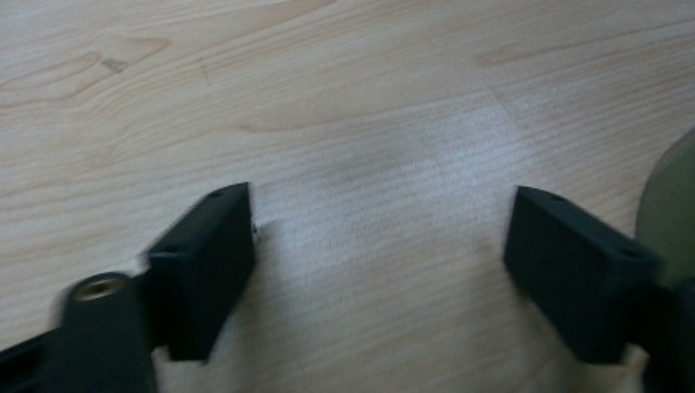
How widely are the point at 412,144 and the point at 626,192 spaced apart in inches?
2.76

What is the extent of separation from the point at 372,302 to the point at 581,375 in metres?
0.057

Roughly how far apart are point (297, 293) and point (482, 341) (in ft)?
0.170

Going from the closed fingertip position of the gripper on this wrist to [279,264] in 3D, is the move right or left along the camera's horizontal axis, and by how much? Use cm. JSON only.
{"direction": "left", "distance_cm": 2.9}

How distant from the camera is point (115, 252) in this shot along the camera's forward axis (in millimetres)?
105

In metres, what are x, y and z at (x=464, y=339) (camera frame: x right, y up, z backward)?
(0.031, -0.038, -0.095)

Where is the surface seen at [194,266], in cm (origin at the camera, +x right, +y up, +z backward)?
(-2.8, -1.3, -6.4)

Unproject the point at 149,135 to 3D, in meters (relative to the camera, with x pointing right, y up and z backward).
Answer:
(-0.068, 0.021, -0.122)

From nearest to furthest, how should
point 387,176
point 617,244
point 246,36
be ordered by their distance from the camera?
point 617,244 → point 387,176 → point 246,36

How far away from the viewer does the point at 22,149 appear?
4.72 inches

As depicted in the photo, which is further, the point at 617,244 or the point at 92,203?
the point at 92,203

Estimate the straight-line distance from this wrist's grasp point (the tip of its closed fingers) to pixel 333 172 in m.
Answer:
0.021

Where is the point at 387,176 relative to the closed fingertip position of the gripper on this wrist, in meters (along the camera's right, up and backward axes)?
(0.003, 0.014, -0.002)

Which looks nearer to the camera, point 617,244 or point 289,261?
point 617,244

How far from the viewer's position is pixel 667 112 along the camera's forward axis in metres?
0.126

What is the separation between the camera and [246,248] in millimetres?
89

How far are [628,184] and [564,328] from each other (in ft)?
0.235

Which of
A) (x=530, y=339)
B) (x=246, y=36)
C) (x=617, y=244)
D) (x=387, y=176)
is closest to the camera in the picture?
(x=617, y=244)

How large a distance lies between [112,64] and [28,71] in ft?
0.101

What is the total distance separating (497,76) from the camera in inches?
5.23

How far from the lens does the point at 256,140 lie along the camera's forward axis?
0.397ft

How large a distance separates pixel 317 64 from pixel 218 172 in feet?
0.182

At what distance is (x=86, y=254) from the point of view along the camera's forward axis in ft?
0.345

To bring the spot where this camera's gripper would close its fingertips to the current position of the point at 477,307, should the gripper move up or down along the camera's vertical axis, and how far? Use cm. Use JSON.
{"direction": "down", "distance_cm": 2.3}

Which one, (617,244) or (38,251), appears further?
(38,251)

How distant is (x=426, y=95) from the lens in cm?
12.9

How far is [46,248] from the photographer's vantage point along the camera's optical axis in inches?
4.17
